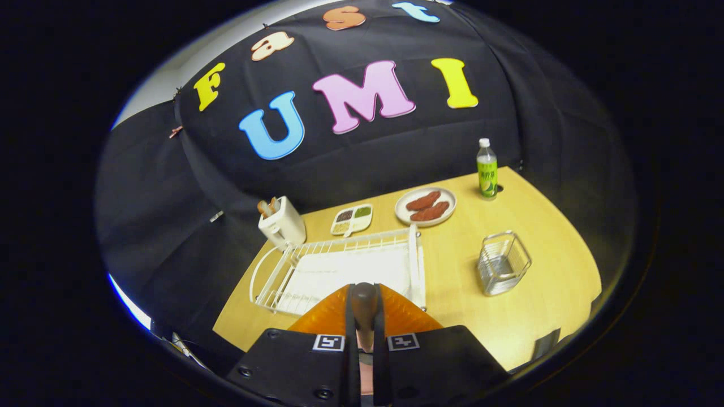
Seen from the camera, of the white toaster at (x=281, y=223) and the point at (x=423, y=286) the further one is the white toaster at (x=281, y=223).
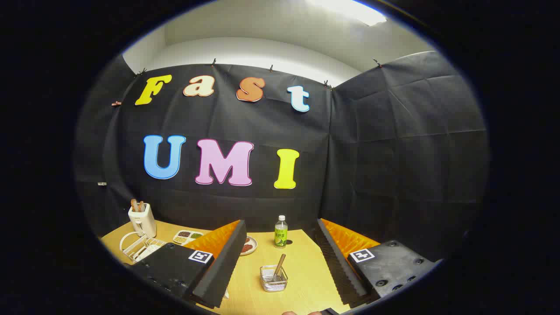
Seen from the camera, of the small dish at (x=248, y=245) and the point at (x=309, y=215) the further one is the point at (x=309, y=215).
